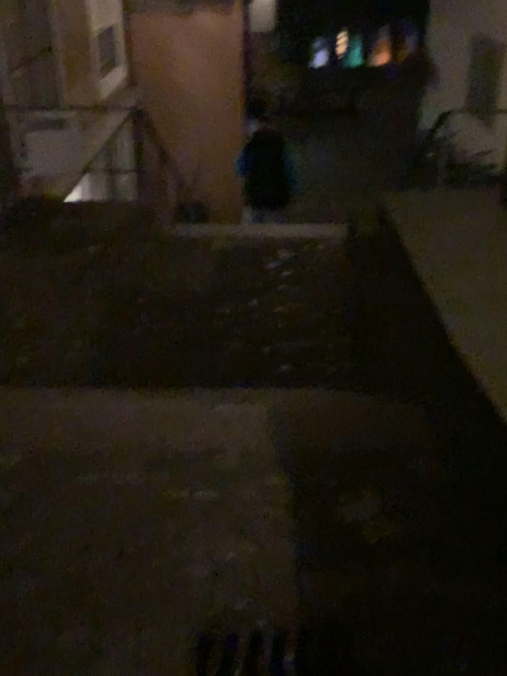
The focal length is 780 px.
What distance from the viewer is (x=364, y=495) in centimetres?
216

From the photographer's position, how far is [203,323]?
15.1 feet

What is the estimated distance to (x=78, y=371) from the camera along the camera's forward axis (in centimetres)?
411

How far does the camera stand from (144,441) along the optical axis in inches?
95.5

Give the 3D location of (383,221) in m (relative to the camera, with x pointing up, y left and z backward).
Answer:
(0.47, -0.52, -3.15)

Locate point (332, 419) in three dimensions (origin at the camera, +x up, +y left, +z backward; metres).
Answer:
(-0.26, -0.26, -2.53)

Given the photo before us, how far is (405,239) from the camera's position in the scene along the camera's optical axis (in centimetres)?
292

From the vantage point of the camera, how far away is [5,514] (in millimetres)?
2102

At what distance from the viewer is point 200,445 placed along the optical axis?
7.88ft

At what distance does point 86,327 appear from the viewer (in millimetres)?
4566

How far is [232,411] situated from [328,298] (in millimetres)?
2456

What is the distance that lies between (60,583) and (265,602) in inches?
19.5

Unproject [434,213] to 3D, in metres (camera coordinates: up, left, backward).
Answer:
(0.51, -0.74, -3.19)

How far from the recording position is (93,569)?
192 cm
